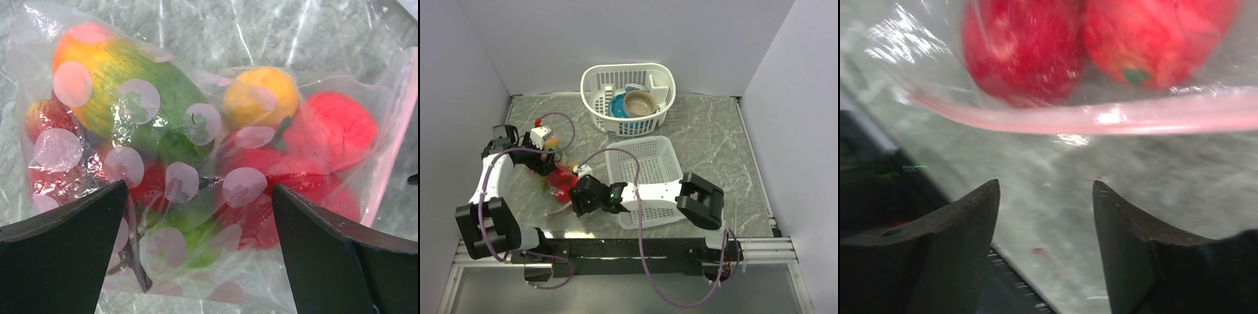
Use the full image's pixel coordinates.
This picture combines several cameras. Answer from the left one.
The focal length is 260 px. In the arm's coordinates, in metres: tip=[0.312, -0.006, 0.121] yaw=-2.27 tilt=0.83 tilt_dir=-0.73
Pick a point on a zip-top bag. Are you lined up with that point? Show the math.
Zip-top bag: at (196, 164)
Where the gripper would land if lowered vertically: (198, 189)
Error right in the picture ≈ -0.001 m
Error up in the picture ≈ 0.015 m
Picture right, in the arm's axes = (cos(yaw), sin(yaw)) = (cos(-2.27), sin(-2.27)) = (-0.644, -0.765)
Picture up, in the arm's axes = (-sin(yaw), cos(yaw)) = (0.765, -0.644)
Move = error right × picture right + error up × picture up = -0.001 × (-0.644, -0.765) + 0.015 × (0.765, -0.644) = (0.012, -0.009) m
Target = tip + move = (0.312, -0.006) + (0.012, -0.009) = (0.324, -0.015) m
Length of the move = √(0.012² + (-0.009)²) = 0.015 m
Lined up (within 0.02 m)? 0.015 < 0.02, so yes
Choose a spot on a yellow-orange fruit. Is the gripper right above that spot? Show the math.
Yellow-orange fruit: at (261, 98)
Where the gripper would land if lowered vertically: (198, 189)
Error right in the picture ≈ 0.044 m
Error up in the picture ≈ 0.060 m
Picture right, in the arm's axes = (cos(yaw), sin(yaw)) = (cos(-2.27), sin(-2.27)) = (-0.644, -0.765)
Picture up, in the arm's axes = (-sin(yaw), cos(yaw)) = (0.765, -0.644)
Move = error right × picture right + error up × picture up = 0.044 × (-0.644, -0.765) + 0.060 × (0.765, -0.644) = (0.018, -0.072) m
Target = tip + move = (0.312, -0.006) + (0.018, -0.072) = (0.330, -0.078) m
Length of the move = √(0.018² + (-0.072)²) = 0.074 m
Lined up (within 0.02 m)? 0.074 ≥ 0.02, so no
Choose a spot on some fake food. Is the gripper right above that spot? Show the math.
Fake food: at (137, 85)
Where the gripper would land if lowered vertically: (198, 189)
Error right in the picture ≈ -0.035 m
Error up in the picture ≈ 0.060 m
Picture right, in the arm's axes = (cos(yaw), sin(yaw)) = (cos(-2.27), sin(-2.27)) = (-0.644, -0.765)
Picture up, in the arm's axes = (-sin(yaw), cos(yaw)) = (0.765, -0.644)
Move = error right × picture right + error up × picture up = -0.035 × (-0.644, -0.765) + 0.060 × (0.765, -0.644) = (0.068, -0.012) m
Target = tip + move = (0.312, -0.006) + (0.068, -0.012) = (0.380, -0.018) m
Length of the move = √(0.068² + (-0.012)²) = 0.069 m
Lined up (within 0.02 m)? 0.069 ≥ 0.02, so no
